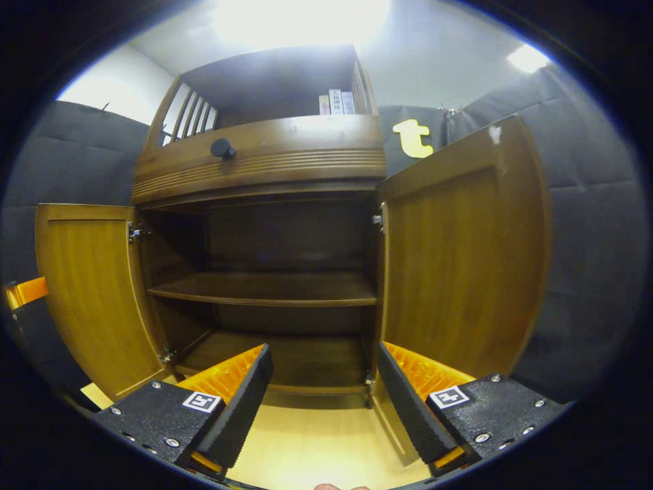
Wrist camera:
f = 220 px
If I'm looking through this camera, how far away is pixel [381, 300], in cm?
It's roughly 36.3 centimeters from the lens.

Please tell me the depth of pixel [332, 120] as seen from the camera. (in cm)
About 31.2 centimeters from the camera.

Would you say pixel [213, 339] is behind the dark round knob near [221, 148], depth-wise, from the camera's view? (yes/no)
yes

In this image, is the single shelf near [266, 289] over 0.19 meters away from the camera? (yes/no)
yes

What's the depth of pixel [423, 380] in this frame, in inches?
The camera is 3.2 inches from pixel [423, 380].

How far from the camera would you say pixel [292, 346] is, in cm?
About 62.2 centimeters from the camera.

